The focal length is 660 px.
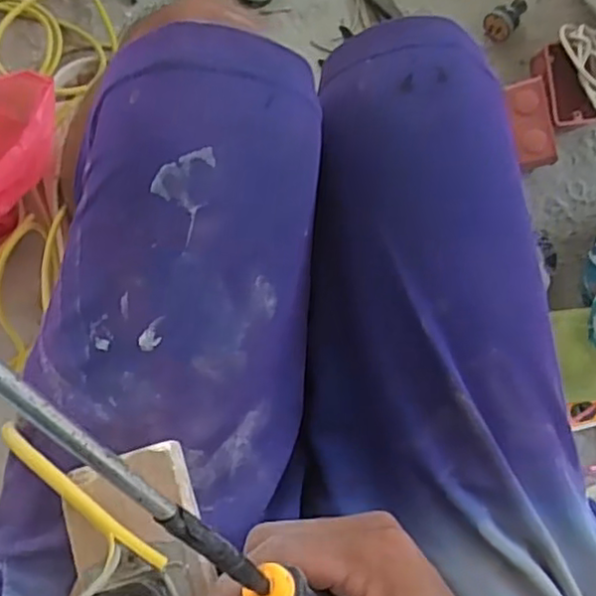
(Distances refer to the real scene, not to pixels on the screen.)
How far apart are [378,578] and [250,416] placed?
99 millimetres

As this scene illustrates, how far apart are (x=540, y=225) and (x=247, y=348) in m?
0.66

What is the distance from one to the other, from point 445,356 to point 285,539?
115 mm

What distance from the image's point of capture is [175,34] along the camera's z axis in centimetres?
28.8

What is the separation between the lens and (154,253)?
0.918 ft

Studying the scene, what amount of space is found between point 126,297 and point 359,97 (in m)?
0.15

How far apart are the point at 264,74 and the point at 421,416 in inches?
6.77

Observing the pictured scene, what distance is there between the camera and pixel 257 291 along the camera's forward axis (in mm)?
296

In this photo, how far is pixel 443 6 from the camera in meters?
0.83

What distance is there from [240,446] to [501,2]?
0.74m

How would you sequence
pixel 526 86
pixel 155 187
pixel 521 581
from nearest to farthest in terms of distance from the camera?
pixel 155 187, pixel 521 581, pixel 526 86

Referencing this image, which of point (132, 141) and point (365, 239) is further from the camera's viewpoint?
point (365, 239)

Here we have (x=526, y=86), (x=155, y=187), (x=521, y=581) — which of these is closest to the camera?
(x=155, y=187)

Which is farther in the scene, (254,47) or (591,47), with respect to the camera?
(591,47)

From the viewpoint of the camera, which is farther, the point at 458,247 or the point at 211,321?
the point at 458,247

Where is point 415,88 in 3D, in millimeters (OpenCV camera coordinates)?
(57, -101, 321)

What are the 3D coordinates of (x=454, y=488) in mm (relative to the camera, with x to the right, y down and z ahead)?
(73, 89, 311)

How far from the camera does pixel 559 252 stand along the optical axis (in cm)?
85.1

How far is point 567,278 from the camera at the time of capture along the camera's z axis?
84.6cm

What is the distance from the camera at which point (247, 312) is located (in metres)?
0.29

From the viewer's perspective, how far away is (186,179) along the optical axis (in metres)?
0.28

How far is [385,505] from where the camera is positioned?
32.2 centimetres

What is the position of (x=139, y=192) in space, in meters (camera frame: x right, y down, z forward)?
(-0.067, -0.045, 0.281)
